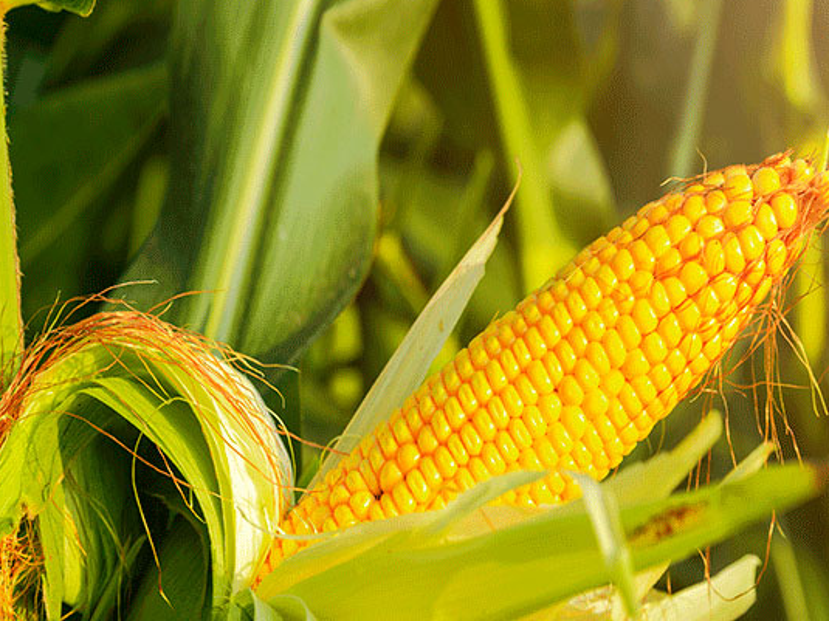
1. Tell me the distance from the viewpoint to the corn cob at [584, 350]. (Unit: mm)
284 millimeters
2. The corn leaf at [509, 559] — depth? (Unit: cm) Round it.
22 centimeters
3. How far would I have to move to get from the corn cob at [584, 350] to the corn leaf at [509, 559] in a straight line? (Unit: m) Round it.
0.08 meters
